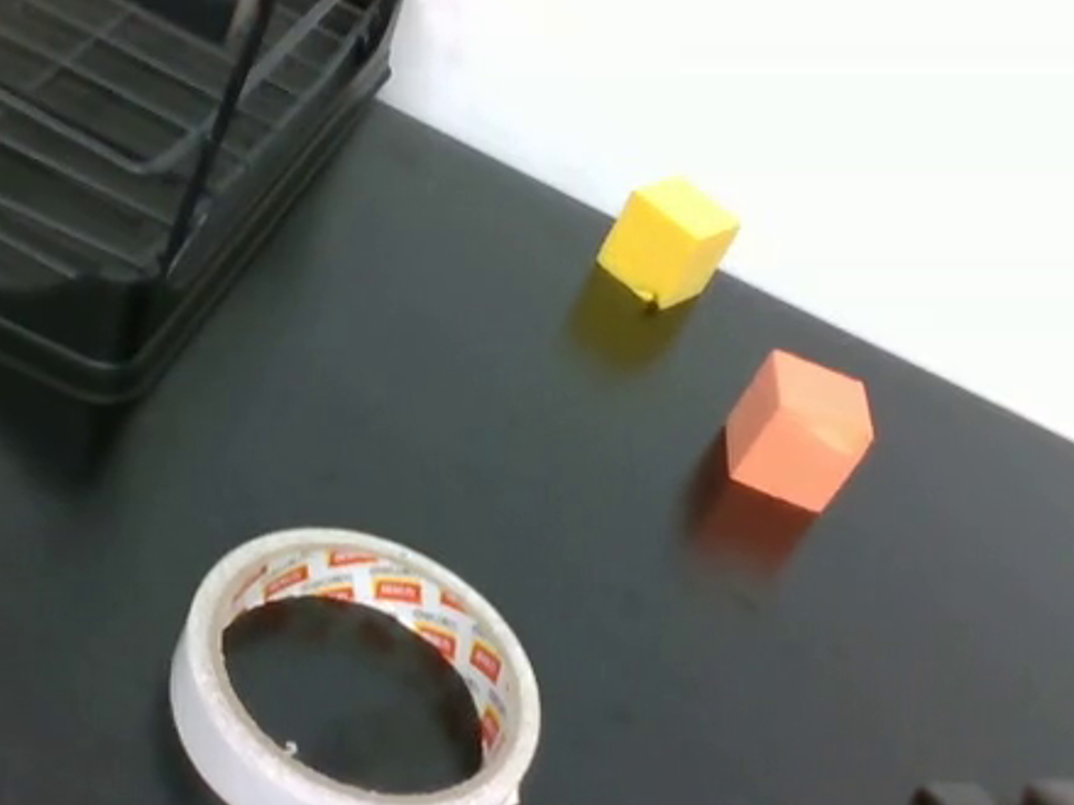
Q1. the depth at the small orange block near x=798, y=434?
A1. Depth: 51.6 cm.

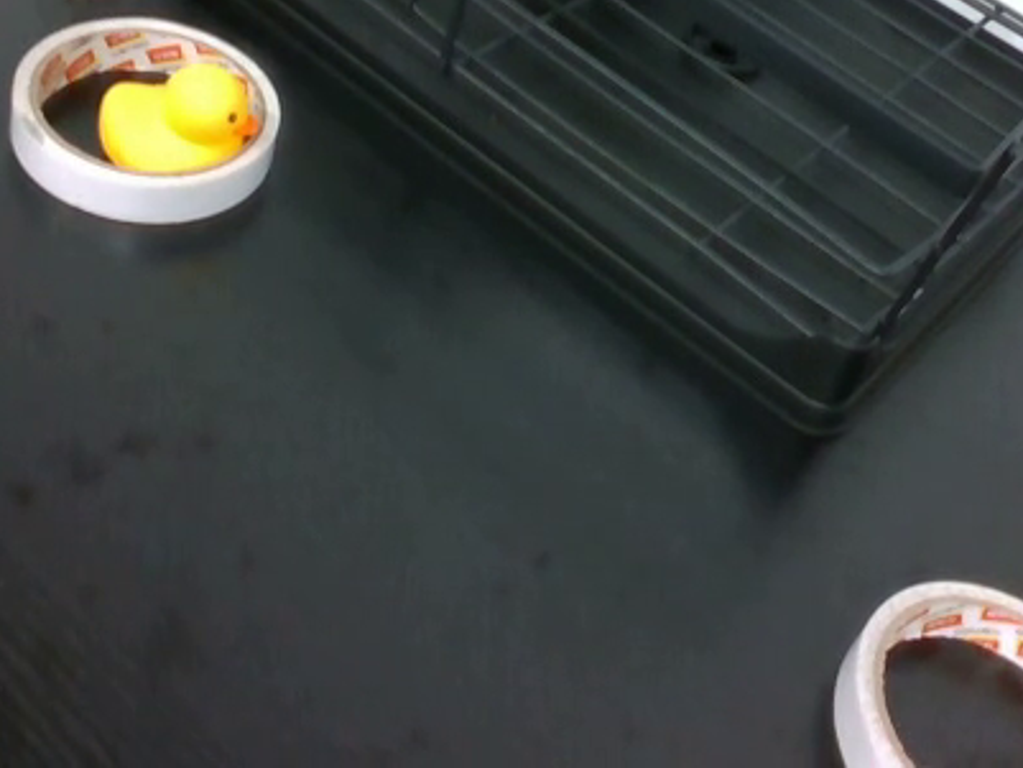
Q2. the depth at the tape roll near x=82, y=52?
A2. Depth: 57.0 cm.

